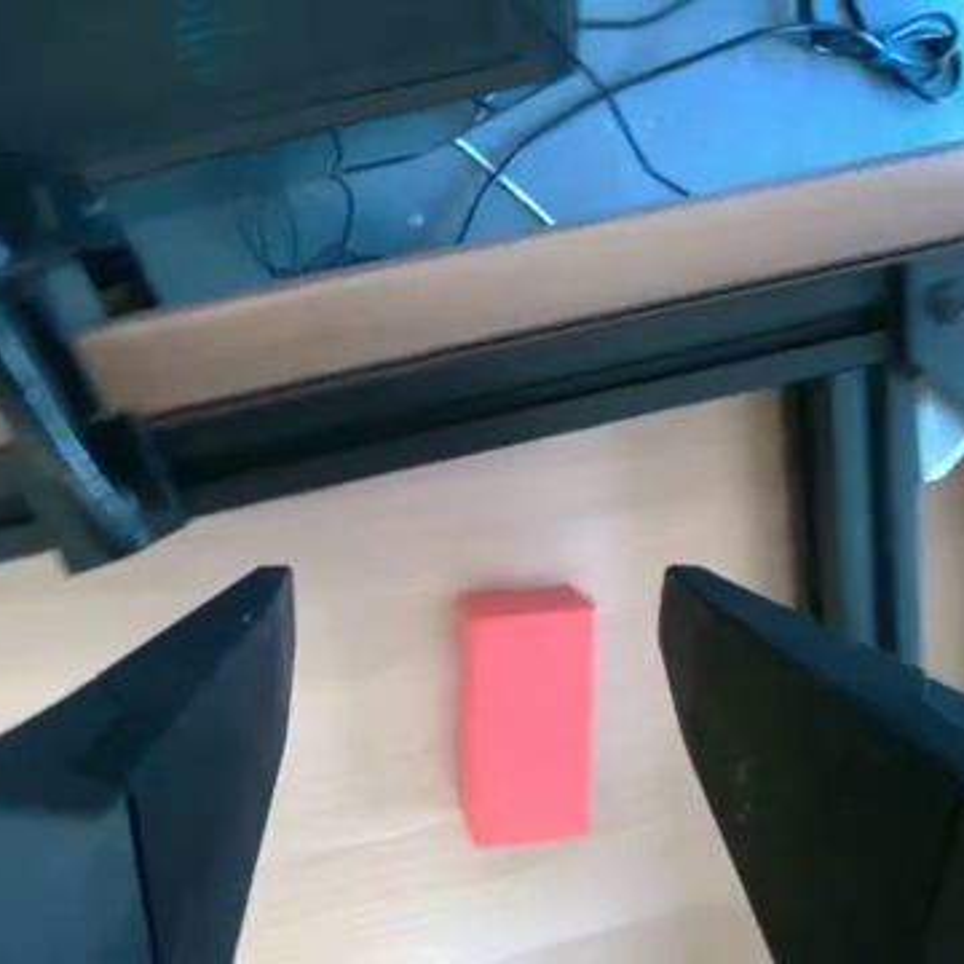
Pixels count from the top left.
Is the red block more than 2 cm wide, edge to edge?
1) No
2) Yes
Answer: 2) Yes
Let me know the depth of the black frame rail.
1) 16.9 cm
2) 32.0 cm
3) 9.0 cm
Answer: 1) 16.9 cm
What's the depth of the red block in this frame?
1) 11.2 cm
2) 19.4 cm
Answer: 2) 19.4 cm
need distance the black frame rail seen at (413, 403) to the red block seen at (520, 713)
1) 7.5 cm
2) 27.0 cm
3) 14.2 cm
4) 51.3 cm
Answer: 1) 7.5 cm
